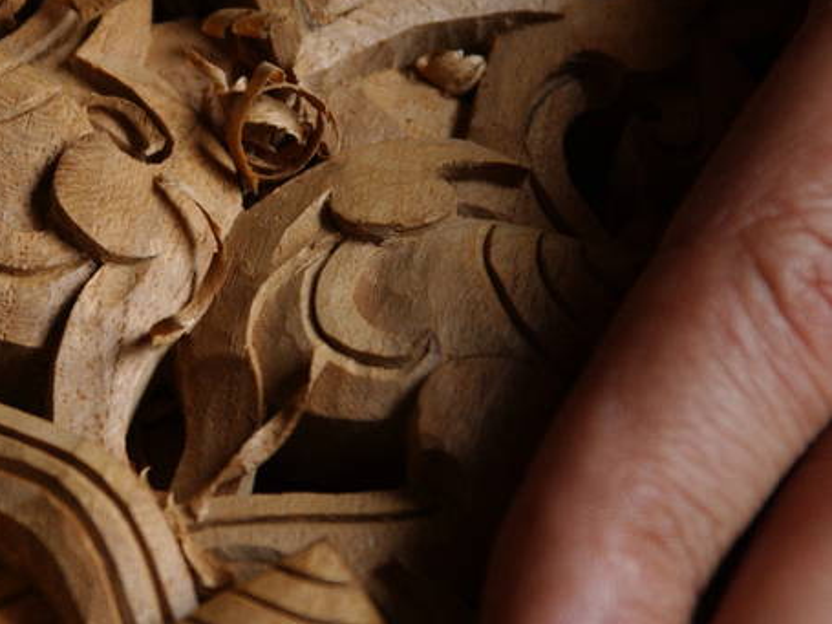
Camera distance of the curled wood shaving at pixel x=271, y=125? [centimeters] approx. 27.1 cm
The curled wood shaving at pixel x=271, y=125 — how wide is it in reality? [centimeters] approx. 1.1 cm
